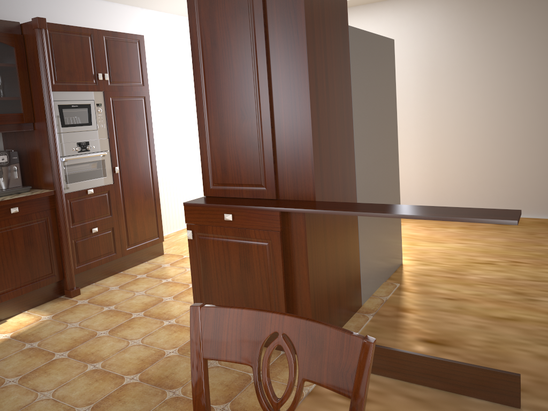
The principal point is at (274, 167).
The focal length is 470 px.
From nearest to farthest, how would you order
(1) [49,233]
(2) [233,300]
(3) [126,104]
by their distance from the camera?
(2) [233,300]
(1) [49,233]
(3) [126,104]

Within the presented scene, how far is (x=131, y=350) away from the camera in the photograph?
104 inches

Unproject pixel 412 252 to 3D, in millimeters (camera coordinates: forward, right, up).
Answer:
(4049, 1184, -729)

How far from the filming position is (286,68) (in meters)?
2.43

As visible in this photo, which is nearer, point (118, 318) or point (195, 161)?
point (118, 318)

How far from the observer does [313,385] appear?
2192 mm

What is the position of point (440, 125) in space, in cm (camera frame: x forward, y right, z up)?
(530, 187, 47)

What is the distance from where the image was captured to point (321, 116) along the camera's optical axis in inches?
98.7

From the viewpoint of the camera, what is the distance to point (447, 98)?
17.1 feet

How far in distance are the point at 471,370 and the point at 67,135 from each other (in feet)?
10.1

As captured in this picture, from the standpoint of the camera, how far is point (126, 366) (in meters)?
2.48

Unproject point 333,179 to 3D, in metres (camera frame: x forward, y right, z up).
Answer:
(2.64, 0.33, -0.06)

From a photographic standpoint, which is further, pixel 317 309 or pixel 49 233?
pixel 49 233

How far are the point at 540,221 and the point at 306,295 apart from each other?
3452 mm

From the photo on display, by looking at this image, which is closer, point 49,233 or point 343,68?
point 343,68

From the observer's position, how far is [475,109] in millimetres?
5093

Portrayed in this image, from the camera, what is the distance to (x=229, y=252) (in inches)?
100

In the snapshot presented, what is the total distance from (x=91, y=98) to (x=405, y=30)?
3492 millimetres

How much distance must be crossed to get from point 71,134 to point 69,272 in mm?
1039

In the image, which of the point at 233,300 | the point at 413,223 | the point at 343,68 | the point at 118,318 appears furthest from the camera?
the point at 413,223

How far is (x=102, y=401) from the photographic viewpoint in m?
2.18

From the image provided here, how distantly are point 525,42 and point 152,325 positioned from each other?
4.38 m

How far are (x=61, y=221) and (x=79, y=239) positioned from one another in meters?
0.27
